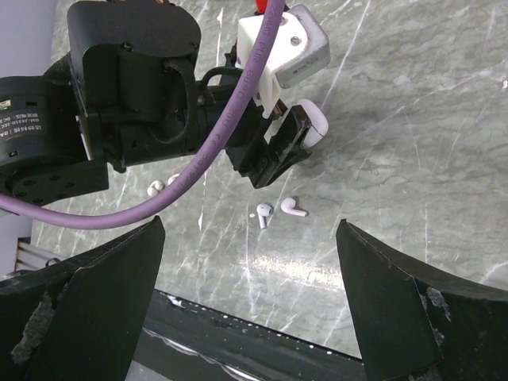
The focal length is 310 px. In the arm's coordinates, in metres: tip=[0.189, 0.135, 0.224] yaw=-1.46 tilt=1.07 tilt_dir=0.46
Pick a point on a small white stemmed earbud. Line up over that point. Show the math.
Small white stemmed earbud: at (288, 205)
Where the gripper would land: (366, 221)
Offset right in the image ≈ -0.085 m
Offset up in the image ≈ 0.017 m
Image right, in the arm's axes = (cos(yaw), sin(yaw)) = (cos(-1.46), sin(-1.46)) = (0.111, -0.994)
Image up, in the arm's axes = (-sin(yaw), cos(yaw)) = (0.994, 0.111)
Move = offset right · image right + offset up · image up = -0.085 · (0.111, -0.994) + 0.017 · (0.994, 0.111) = (0.007, 0.086) m
Goal = tip + move = (0.189, 0.135) + (0.007, 0.086) = (0.196, 0.221) m
Length of the move = √(0.007² + 0.086²) = 0.086 m
Lined up before moving (within 0.02 m)? 0.086 ≥ 0.02, so no
